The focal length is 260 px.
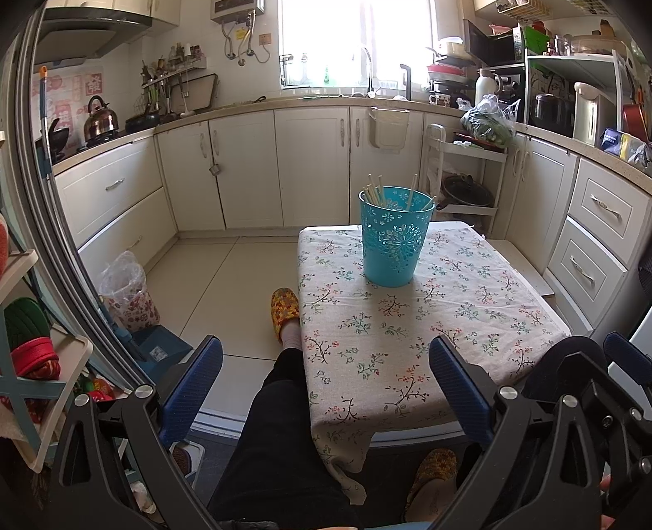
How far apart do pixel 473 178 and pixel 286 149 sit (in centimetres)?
99.7

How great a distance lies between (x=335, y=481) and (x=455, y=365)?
288 mm

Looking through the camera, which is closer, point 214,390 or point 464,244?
point 464,244

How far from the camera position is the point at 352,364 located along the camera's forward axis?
33.5cm

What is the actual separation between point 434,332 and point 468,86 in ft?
5.034

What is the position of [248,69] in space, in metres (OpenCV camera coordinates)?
(-0.537, -1.356, 1.345)

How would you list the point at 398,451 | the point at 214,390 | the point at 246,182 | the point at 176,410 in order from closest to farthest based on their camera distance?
the point at 176,410 < the point at 398,451 < the point at 214,390 < the point at 246,182

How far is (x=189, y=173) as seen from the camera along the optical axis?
127.2 cm

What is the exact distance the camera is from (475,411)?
6.6 cm

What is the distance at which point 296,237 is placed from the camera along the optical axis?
149.4 centimetres

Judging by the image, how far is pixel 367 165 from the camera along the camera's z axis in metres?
1.227

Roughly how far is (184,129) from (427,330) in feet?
4.820

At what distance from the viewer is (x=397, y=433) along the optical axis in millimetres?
595

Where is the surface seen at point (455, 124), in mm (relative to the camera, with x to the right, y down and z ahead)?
(656, -710, 1039)

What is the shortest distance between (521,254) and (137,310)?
5.253 ft

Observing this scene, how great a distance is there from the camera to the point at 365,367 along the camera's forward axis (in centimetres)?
33.0

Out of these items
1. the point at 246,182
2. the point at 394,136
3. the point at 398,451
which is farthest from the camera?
the point at 246,182

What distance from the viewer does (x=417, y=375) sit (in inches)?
12.30

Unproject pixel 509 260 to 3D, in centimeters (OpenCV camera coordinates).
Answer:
(72.0, -1.8, 82.1)

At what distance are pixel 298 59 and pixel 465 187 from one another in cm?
138.3

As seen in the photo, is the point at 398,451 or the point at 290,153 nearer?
the point at 398,451

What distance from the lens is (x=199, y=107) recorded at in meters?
1.365
